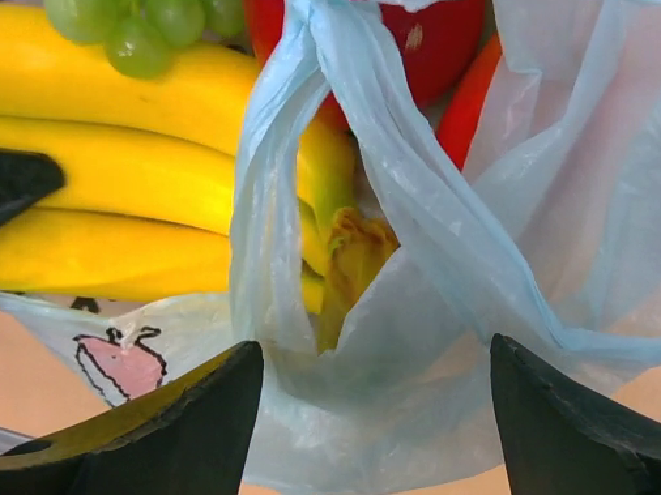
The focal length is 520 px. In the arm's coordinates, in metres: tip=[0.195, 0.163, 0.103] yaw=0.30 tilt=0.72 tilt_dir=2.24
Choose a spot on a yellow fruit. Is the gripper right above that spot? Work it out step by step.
Yellow fruit: at (72, 254)
Spot straight below the gripper: (377, 349)
Offset right in the image: about -0.118 m
Offset up in the image: about 0.024 m
Image right, in the arm's axes = (cos(yaw), sin(yaw)) = (cos(0.30), sin(0.30)) = (0.955, 0.296)
Image up, in the arm's axes = (-sin(yaw), cos(yaw)) = (-0.296, 0.955)
Move = offset right * image right + offset up * image up = -0.118 * (0.955, 0.296) + 0.024 * (-0.296, 0.955) = (-0.120, -0.012) m
Goal = tip + move = (0.195, 0.163) + (-0.120, -0.012) = (0.075, 0.151) m
Length of the move = sqrt((-0.120)^2 + (-0.012)^2) = 0.121 m
Lined up (within 0.02 m)? 0.121 >= 0.02, so no
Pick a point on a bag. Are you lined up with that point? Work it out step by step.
Bag: at (604, 173)
Spot straight below the gripper: (377, 349)
Offset right in the image: about 0.062 m
Offset up in the image: about 0.050 m
Image right, in the arm's axes = (cos(yaw), sin(yaw)) = (cos(0.30), sin(0.30)) = (0.955, 0.296)
Image up, in the arm's axes = (-sin(yaw), cos(yaw)) = (-0.296, 0.955)
Move = offset right * image right + offset up * image up = 0.062 * (0.955, 0.296) + 0.050 * (-0.296, 0.955) = (0.044, 0.066) m
Goal = tip + move = (0.195, 0.163) + (0.044, 0.066) = (0.239, 0.229) m
Length of the move = sqrt(0.044^2 + 0.066^2) = 0.079 m
Lined up (within 0.02 m)? 0.079 >= 0.02, so no
